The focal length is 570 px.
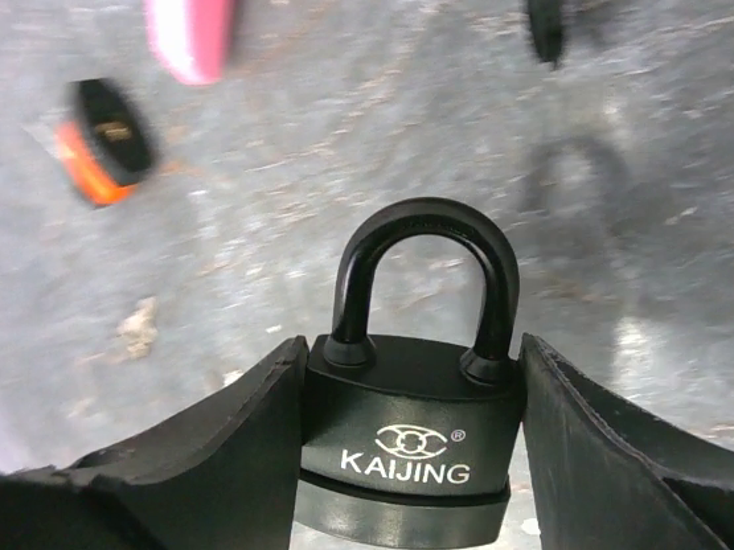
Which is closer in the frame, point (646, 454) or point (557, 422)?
point (646, 454)

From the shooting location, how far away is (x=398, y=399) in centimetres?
12.9

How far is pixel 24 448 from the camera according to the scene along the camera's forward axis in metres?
0.637

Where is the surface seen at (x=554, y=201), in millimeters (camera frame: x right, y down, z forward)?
(52, -20, 154)

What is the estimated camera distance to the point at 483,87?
15.7 cm

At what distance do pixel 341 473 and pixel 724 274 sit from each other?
4.11 inches

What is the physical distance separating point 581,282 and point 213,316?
0.193m

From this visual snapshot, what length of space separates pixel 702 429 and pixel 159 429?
0.137 meters

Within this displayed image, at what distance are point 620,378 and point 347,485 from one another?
0.083 metres

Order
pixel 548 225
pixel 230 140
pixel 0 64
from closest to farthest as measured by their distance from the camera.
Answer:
pixel 548 225, pixel 230 140, pixel 0 64

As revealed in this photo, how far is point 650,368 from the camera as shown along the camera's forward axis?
15.2 centimetres

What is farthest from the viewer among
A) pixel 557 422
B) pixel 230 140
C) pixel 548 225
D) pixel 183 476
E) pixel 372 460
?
pixel 230 140

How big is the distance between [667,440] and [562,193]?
0.089 m

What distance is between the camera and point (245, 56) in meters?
0.214

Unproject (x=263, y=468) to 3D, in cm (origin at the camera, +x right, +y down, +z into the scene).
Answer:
(-1.8, 3.4, 10.1)

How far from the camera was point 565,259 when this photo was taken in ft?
0.518

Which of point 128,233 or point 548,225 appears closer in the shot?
point 548,225

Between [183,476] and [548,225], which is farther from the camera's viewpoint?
[548,225]

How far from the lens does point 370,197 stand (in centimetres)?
19.8

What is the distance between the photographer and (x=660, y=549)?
0.057 metres

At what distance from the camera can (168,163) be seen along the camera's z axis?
270 mm

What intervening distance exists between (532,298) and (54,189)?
0.306m

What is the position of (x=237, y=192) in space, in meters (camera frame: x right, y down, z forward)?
(-0.053, -0.034, 0.245)
